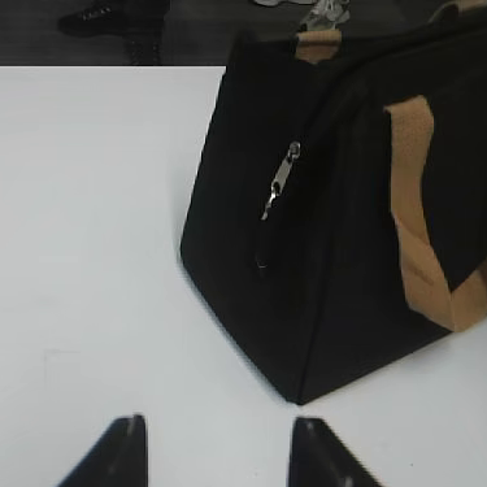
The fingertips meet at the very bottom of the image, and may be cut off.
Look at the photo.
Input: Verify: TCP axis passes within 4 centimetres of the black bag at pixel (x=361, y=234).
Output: No.
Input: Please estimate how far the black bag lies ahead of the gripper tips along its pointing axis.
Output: Approximately 20.8 centimetres.
